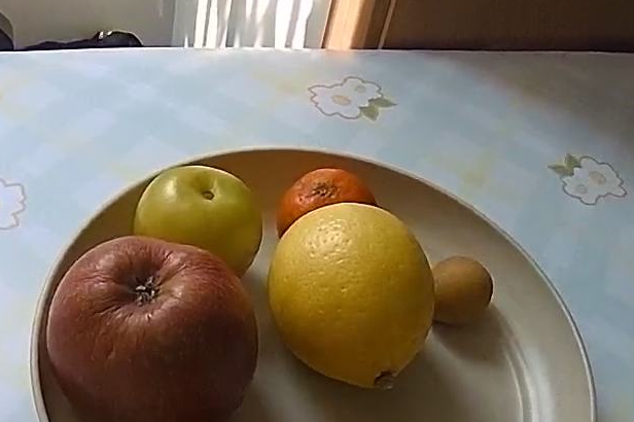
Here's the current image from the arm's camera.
If this shot were displayed unmirrored, unlike a selfie preview, is the red apple at (153, 332) on the left or right of the yellow fruit at (348, 286)?
Options: right | left
-> left
If the yellow fruit at (348, 286) slides left in the image, does the sideways gap between it and the red apple at (153, 332) get smaller?
Options: no | yes
-> yes
To get the green apple at (205, 207) out of the picture by the shortest sideways route, do I slide it left or right?
Options: right | left
-> left
In top-left-origin pixel coordinates, would checking whether the y of the yellow fruit at (348, 286) exceeds the y of the green apple at (205, 207) return true?
Options: yes | no
-> yes
